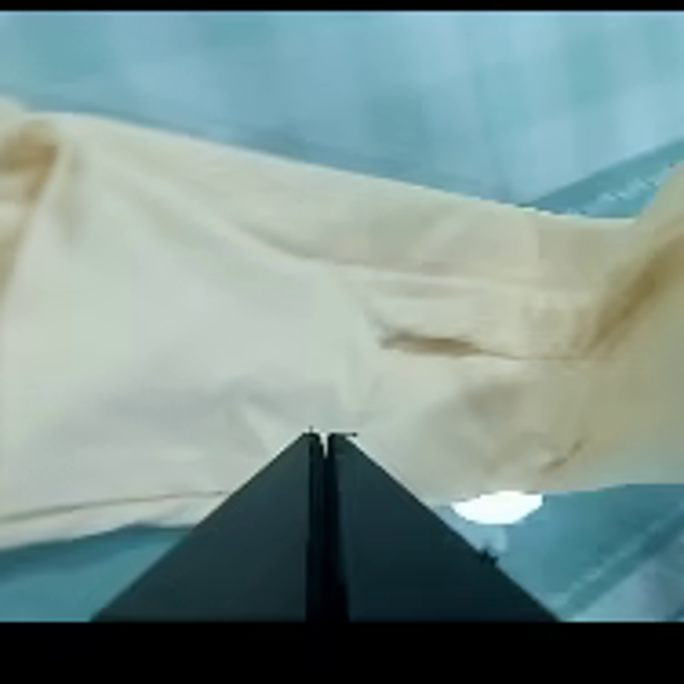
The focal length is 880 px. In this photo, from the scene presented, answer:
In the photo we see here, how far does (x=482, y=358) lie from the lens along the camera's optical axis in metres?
0.50

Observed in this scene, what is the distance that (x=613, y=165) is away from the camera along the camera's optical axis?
21.96 inches

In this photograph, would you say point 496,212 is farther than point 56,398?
Yes

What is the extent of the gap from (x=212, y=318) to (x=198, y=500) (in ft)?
0.28

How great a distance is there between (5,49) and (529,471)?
1.198ft

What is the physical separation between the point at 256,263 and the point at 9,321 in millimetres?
115

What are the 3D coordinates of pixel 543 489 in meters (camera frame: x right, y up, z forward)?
(0.125, -0.091, 0.542)

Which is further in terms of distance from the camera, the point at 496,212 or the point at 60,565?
the point at 496,212

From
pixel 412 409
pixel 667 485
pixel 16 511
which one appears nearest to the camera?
pixel 16 511

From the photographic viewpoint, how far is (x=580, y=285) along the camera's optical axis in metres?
0.53

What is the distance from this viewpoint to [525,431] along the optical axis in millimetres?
520

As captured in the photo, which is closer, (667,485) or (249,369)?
(249,369)

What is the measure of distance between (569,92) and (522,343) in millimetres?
156

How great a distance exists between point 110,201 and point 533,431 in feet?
0.94

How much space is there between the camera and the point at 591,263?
527 mm

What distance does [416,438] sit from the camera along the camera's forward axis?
18.85 inches

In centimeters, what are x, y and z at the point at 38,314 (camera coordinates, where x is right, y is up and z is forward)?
(-12.5, 1.1, 35.9)

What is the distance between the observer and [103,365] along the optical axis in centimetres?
37.9

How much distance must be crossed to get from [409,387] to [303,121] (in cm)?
15.1

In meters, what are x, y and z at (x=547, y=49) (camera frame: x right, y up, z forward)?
(0.121, 0.172, 0.512)

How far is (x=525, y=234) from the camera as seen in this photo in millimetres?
508

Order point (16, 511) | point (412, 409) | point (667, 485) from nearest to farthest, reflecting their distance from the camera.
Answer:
point (16, 511)
point (412, 409)
point (667, 485)

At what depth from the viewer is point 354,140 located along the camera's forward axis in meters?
0.44
